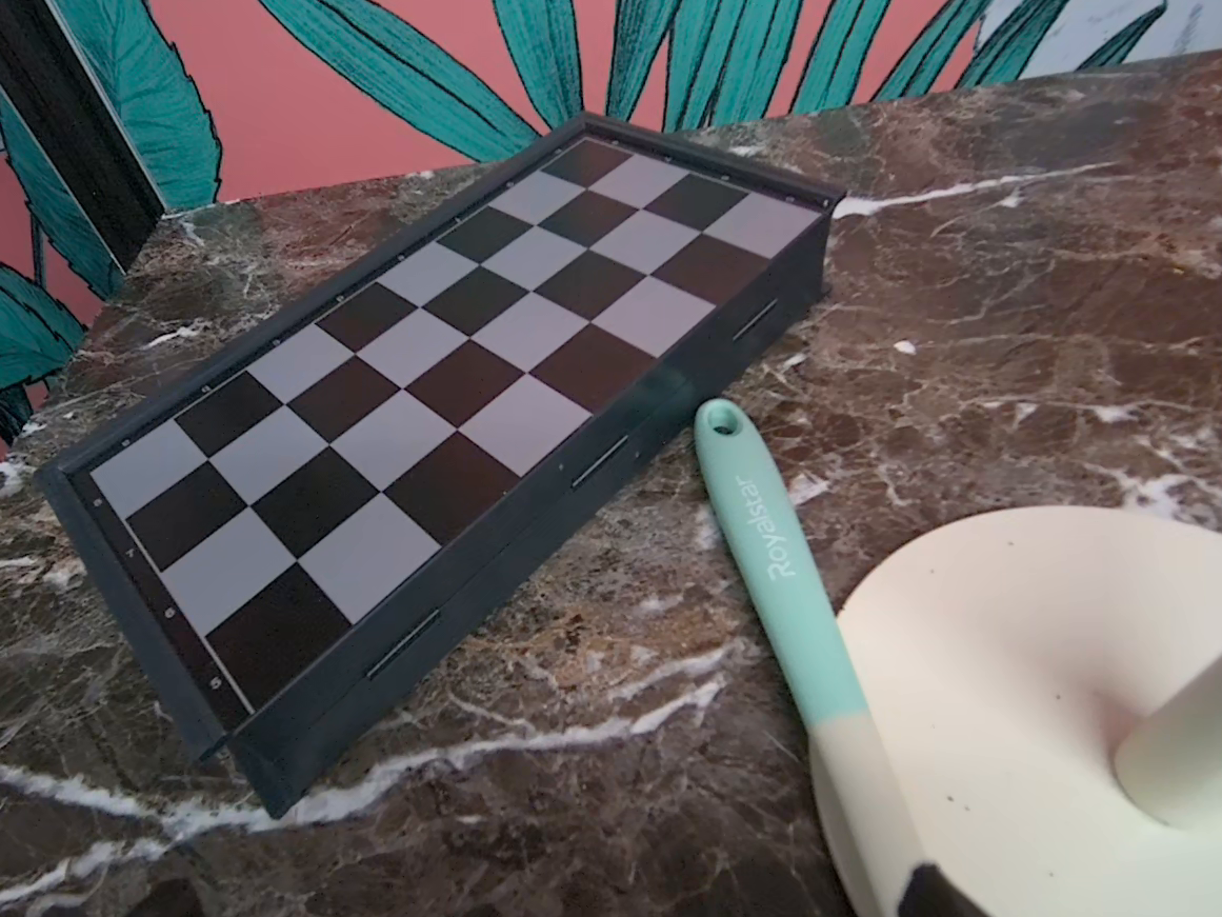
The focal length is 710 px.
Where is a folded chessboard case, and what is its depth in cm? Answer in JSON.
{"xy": [427, 414], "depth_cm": 20.8}
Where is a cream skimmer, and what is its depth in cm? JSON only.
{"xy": [777, 546], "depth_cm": 18.9}
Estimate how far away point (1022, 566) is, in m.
0.18
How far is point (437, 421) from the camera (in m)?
0.21
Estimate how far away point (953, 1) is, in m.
0.35
